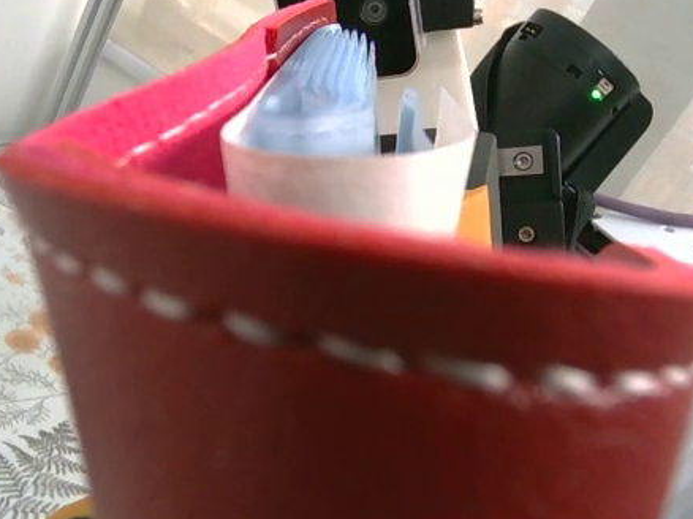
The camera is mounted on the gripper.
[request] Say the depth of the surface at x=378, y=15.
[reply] 18.0 centimetres.
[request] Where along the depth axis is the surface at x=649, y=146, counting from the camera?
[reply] 69.8 centimetres.
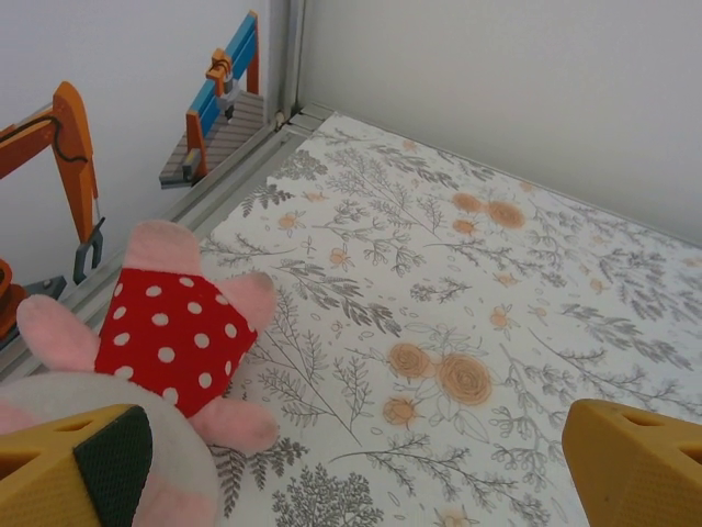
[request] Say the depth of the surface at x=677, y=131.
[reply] 45.2 centimetres.
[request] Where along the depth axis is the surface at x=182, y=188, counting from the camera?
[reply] 45.1 centimetres.
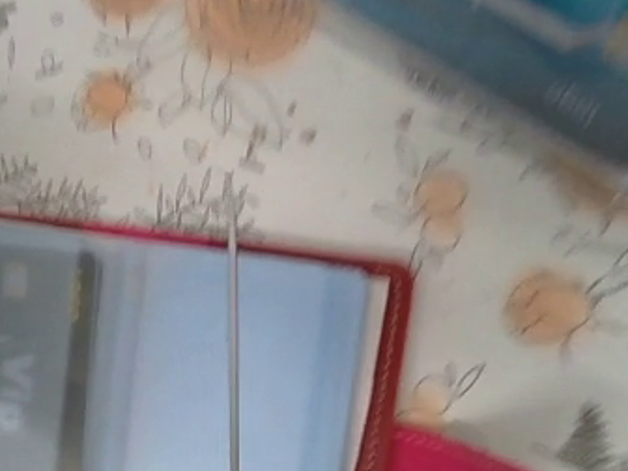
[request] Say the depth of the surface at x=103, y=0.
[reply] 22.8 centimetres.
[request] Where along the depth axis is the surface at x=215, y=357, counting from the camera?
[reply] 20.6 centimetres.
